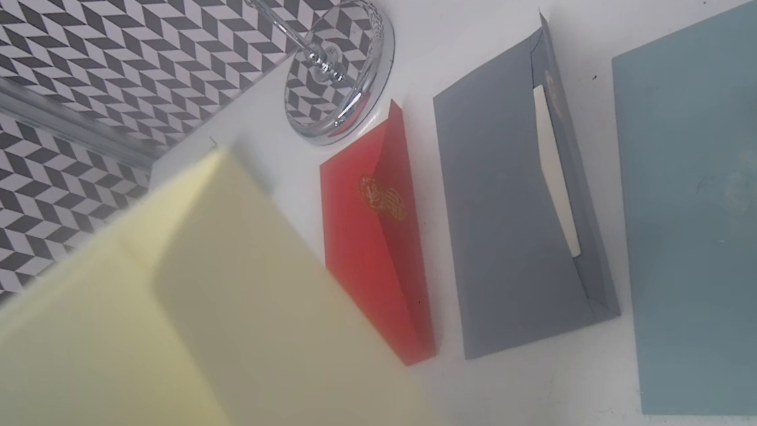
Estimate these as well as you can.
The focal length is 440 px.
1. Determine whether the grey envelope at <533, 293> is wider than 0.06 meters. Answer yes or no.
Yes.
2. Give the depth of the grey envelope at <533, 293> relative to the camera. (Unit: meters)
Around 0.296 meters.
